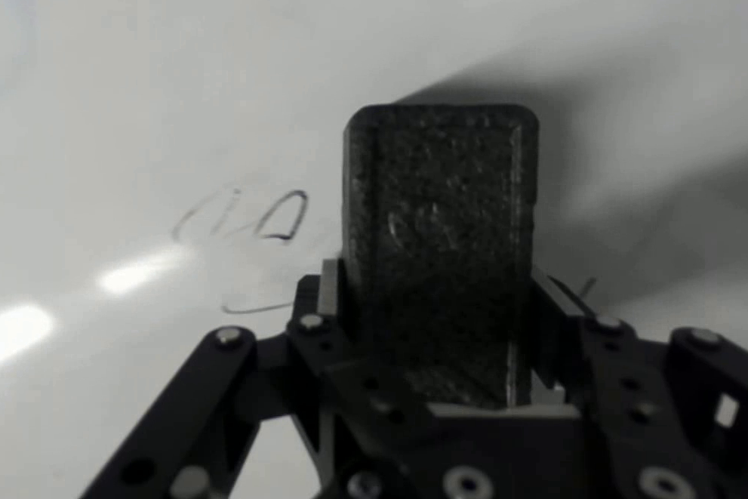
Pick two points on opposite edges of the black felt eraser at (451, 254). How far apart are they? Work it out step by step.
True size ≈ 4.9 cm
Edge pixels: (342, 252), (530, 256)
Size in pixels = √((530 - 342)² + (256 - 252)²) = 188 px
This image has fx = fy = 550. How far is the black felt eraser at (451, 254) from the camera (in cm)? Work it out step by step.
Distance = focal length × true size / size in pixels = 550 × 4.9 / 188 = 14.3 cm
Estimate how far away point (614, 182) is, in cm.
17.7
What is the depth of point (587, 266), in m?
0.178
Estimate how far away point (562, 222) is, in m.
0.177
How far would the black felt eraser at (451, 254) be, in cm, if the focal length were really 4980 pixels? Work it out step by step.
Distance = focal length × true size / size in pixels = 4980 × 4.9 / 188 = 129.8 cm
